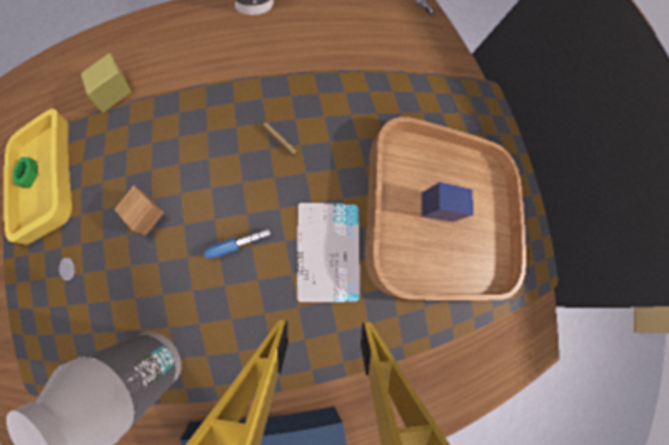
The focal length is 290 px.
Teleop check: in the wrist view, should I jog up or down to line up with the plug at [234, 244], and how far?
0.012 meters up

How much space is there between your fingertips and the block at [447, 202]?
~0.178 meters

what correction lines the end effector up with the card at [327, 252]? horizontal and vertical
0.001 meters to the right / 0.000 meters up

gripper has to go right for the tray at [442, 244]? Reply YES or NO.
YES

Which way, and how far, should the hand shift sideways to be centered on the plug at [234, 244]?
0.075 meters to the left

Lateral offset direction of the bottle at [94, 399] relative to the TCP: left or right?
left

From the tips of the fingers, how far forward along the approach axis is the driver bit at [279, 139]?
~0.157 meters

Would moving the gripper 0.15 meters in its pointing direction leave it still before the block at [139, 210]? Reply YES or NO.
NO

